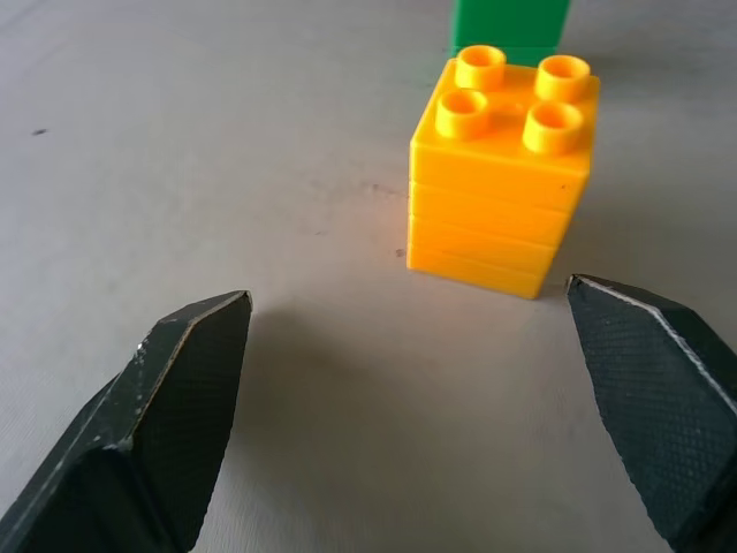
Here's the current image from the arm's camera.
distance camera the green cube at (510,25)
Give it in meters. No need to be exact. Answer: Along the camera's viewing axis, the green cube at (510,25) is 0.14 m out.
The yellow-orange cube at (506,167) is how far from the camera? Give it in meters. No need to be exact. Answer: Measured from the camera, the yellow-orange cube at (506,167) is 0.08 m away.
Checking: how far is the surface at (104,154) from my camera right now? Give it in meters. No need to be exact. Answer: The surface at (104,154) appears at a camera distance of 0.14 m.
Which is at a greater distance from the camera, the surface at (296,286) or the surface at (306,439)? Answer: Comparing how far the surface at (296,286) and the surface at (306,439) are from the camera, the farther is the surface at (296,286).
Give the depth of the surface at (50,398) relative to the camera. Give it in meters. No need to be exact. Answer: By my estimate, the surface at (50,398) is 0.09 m from the camera.
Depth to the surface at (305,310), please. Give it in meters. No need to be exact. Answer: The estimated depth of the surface at (305,310) from the camera is 0.11 m.
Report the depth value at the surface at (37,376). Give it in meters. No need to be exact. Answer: The surface at (37,376) is at a depth of 0.10 m.
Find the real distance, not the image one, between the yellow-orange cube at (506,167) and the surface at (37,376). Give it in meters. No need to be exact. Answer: The surface at (37,376) lies at a distance from the yellow-orange cube at (506,167) of about 0.11 m.
